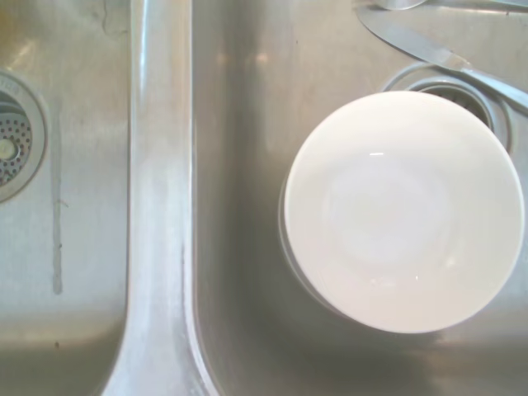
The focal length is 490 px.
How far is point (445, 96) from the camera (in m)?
0.408
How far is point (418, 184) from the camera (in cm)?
32.1
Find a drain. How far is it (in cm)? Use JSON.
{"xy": [22, 135], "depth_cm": 40.6}
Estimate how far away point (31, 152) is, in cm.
40.5
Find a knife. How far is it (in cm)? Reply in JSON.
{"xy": [404, 39], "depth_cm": 41.0}
